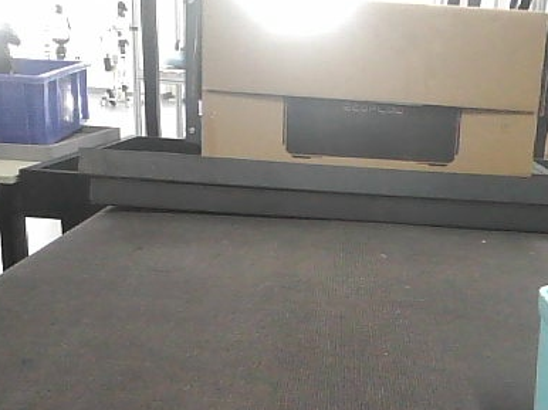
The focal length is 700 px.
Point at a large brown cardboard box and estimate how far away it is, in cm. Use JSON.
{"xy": [403, 60], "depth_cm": 93.4}
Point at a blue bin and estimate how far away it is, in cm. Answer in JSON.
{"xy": [34, 105], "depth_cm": 149.0}
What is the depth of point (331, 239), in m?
0.884
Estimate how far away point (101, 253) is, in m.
0.787
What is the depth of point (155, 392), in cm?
48.6
